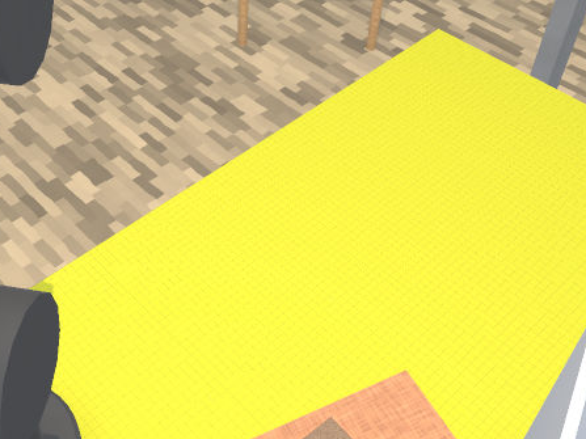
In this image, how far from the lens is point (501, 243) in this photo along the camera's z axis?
89.9 cm

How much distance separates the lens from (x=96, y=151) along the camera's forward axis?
197.0 cm

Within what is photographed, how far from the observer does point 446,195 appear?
942 mm

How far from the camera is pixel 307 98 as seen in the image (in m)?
2.162

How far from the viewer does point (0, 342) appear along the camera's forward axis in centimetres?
49.4

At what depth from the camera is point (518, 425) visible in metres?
0.755
